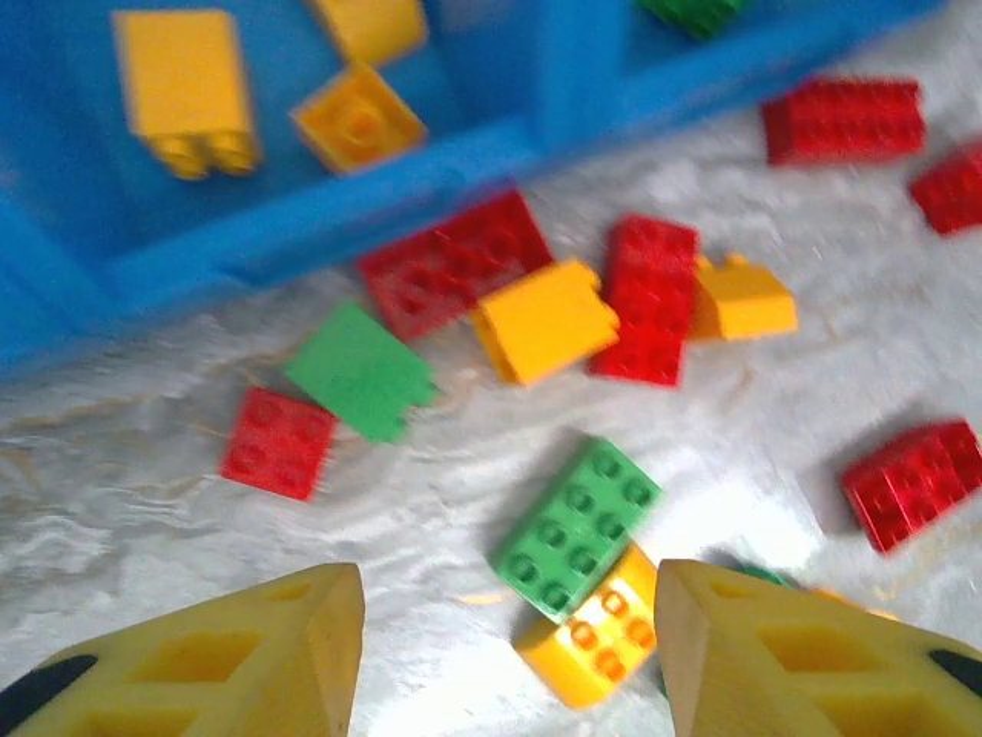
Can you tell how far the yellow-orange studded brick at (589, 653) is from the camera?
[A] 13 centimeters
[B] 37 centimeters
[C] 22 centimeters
[C]
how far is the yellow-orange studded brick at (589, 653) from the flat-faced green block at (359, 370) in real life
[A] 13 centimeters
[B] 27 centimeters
[A]
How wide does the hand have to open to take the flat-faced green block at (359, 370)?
4 centimeters
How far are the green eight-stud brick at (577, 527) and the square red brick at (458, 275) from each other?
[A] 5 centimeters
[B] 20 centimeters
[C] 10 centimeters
[C]
